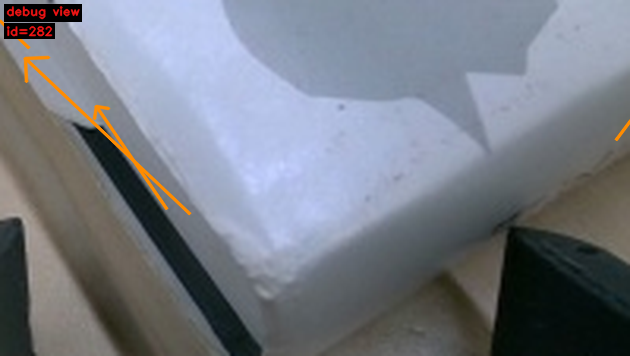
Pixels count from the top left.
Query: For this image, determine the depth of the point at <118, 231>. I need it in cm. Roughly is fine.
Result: around 11 centimetres
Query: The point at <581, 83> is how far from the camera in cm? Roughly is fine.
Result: around 8 centimetres
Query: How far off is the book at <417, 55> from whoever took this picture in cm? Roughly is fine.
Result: around 8 centimetres
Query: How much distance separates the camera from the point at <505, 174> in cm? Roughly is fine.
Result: around 8 centimetres
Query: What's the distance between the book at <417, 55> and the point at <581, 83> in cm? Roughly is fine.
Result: around 2 centimetres
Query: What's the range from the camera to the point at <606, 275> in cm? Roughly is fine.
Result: around 8 centimetres
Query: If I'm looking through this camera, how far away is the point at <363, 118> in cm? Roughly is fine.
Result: around 7 centimetres
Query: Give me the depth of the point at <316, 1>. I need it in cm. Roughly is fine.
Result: around 8 centimetres
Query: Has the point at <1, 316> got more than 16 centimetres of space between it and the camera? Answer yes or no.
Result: no
